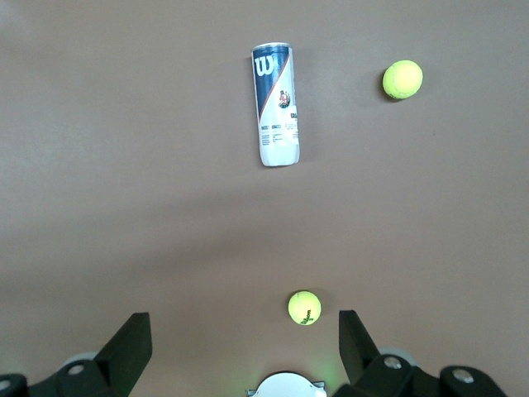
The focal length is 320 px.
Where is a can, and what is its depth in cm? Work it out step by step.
Pixel: (273, 59)
Endpoints: (271, 43), (280, 165)
Apparent span = sqrt((280 - 271)^2 + (165 - 43)^2) = 122 px
Real span ≈ 20.8 cm
Depth = focal length * real span / apparent span = 320 * 20.8 / 122 = 54.6 cm
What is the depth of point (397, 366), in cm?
10.1
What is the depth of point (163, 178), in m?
0.663
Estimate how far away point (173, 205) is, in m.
0.674
